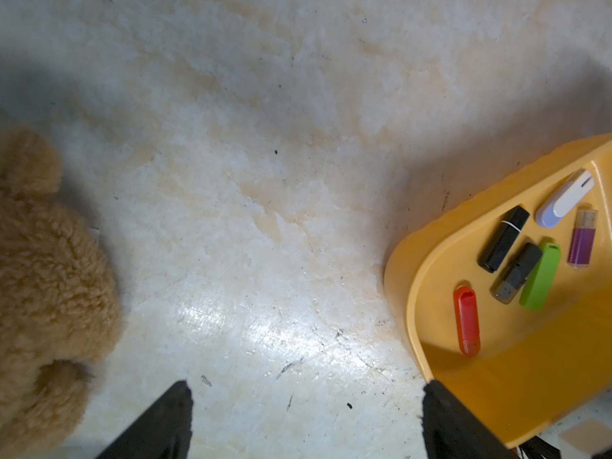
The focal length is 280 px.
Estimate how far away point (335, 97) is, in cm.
20.9
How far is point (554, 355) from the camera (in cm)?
23.3
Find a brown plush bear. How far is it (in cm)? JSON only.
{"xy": [5, 287], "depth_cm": 13.1}
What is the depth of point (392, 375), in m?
0.25
